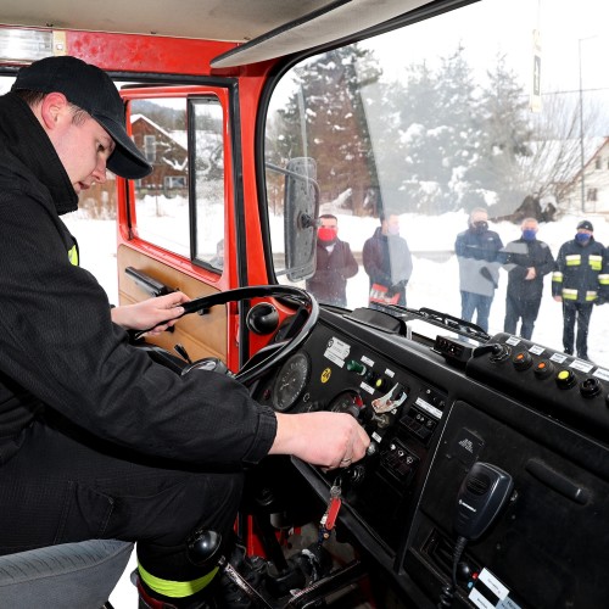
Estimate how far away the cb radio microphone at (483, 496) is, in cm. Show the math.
Edges: (498, 466), (457, 536)
True size parallel to the image plane ≈ 14.5 cm
Size in pixels = √((498 − 457)² + (536 − 466)²) = 81 px
Focal length ≈ 660 px
Depth = focal length × true size ÷ size in pixels = 660 × 14.5 ÷ 81 = 118.1 cm
